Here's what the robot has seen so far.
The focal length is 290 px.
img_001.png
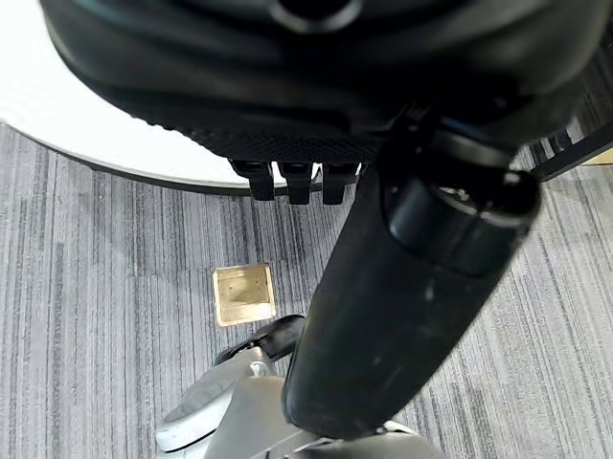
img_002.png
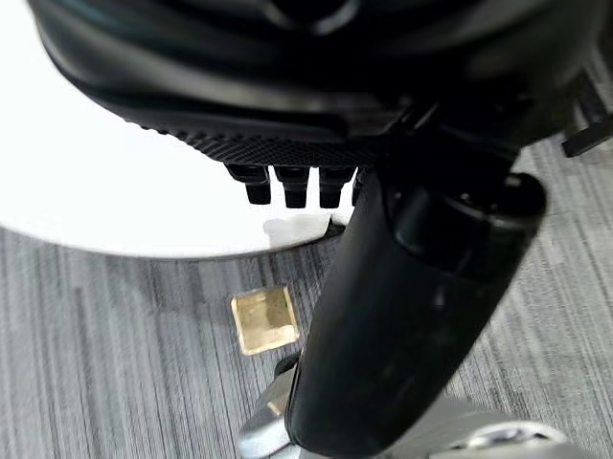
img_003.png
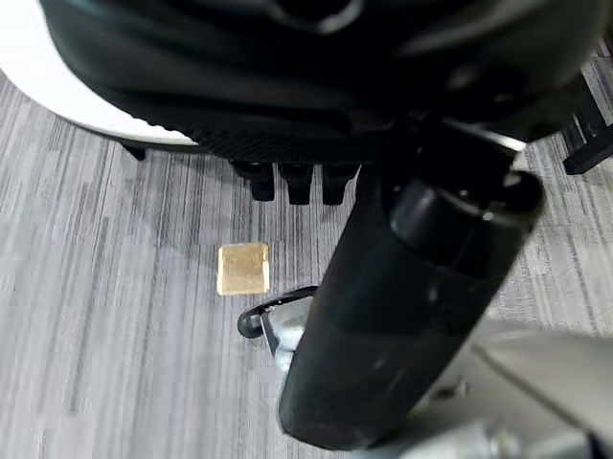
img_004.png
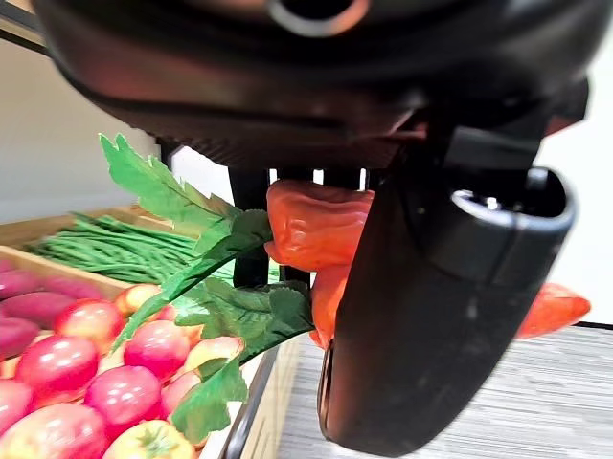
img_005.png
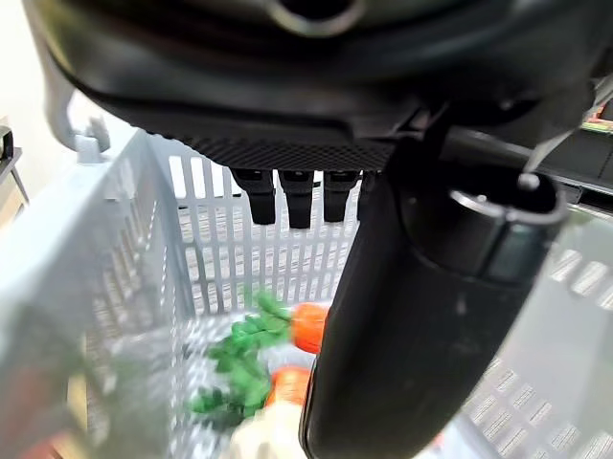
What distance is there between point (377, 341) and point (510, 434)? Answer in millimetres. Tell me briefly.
Measured point to point, point (377, 341) and point (510, 434) are 253 millimeters apart.
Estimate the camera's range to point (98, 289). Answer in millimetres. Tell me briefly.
Point (98, 289) lies at roughly 133 millimeters from the camera.
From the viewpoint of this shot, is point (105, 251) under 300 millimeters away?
yes
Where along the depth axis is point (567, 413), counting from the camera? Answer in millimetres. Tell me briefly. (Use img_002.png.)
The range from the camera to point (567, 413) is 597 millimeters.
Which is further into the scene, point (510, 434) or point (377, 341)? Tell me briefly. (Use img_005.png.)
Between point (377, 341) and point (510, 434), the one that lies farther from the camera is point (510, 434).
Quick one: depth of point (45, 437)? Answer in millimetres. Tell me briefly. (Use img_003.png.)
The distance between the lens and point (45, 437) is 591 millimeters.
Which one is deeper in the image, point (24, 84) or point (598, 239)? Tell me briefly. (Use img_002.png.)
Ranking point (598, 239) and point (24, 84) by depth, the farther comes out as point (598, 239).
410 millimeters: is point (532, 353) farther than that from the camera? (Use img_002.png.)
yes
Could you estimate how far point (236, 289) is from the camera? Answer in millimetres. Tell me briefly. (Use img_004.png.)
Looking through the camera, point (236, 289) is about 121 millimeters away.
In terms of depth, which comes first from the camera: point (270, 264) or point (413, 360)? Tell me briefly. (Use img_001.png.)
Weighing point (270, 264) against point (413, 360) for camera distance, the nearer is point (413, 360).
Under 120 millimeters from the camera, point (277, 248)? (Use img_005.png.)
no
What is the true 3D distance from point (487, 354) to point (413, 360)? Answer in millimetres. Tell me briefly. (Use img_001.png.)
The actual distance between point (487, 354) and point (413, 360) is close to 732 millimeters.
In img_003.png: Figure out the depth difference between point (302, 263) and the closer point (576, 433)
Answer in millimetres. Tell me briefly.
Taking point (576, 433) as the reference, point (302, 263) is farther away by 601 millimeters.
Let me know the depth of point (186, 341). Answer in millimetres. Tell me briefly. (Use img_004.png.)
Along the camera's viewing axis, point (186, 341) is 369 millimeters out.
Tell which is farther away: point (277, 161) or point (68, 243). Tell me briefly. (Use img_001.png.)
For point (277, 161) versus point (68, 243), the deeper object is point (68, 243).
